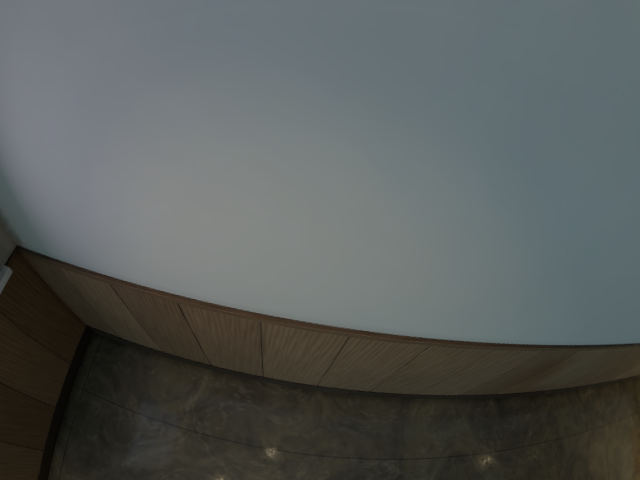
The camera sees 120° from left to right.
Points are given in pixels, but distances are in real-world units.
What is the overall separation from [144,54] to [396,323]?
36.38 inches

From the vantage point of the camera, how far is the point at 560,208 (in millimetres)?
490

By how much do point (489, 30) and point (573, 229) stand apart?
0.488 m

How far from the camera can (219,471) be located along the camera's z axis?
1.231 metres

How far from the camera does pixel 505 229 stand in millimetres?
557

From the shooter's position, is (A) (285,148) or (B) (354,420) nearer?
(A) (285,148)

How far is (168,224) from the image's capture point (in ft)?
2.172

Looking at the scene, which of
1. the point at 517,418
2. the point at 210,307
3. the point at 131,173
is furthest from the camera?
the point at 517,418

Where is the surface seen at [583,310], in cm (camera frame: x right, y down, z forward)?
(93.0, 24.9, 78.0)

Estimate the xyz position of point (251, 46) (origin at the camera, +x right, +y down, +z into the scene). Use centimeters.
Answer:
(-9.4, -26.5, 35.5)

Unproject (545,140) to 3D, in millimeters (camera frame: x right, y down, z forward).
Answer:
(374, -165, 394)

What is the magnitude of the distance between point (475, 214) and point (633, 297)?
927 mm

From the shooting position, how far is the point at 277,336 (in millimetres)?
1050

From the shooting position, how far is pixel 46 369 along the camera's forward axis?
108.0 centimetres

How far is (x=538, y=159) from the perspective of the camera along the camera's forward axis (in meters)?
0.423

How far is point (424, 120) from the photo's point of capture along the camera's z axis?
415 mm

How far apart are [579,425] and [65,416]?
12.061ft

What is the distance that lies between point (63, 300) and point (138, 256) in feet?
3.341

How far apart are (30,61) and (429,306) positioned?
1135 millimetres

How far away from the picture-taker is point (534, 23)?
0.265 meters

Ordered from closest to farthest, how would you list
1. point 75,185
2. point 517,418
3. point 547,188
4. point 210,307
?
point 547,188, point 75,185, point 210,307, point 517,418

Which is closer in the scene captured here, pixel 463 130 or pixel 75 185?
pixel 463 130

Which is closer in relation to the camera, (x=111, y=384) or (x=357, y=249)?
(x=357, y=249)
